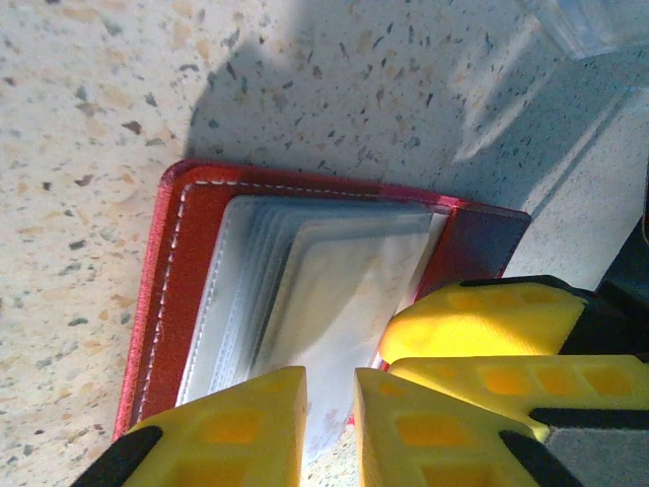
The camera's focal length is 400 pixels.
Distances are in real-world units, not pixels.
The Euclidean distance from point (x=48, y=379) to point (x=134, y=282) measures 24 mm.
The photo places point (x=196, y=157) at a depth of 71 mm.
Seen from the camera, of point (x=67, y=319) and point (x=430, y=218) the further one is point (x=430, y=218).
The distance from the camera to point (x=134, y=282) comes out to 75 mm.
